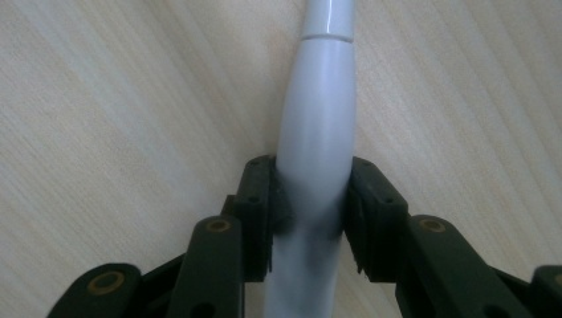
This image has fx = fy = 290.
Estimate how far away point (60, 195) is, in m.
0.115
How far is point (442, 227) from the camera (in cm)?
6.8
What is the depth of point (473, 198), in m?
0.117
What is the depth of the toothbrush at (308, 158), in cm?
8.6
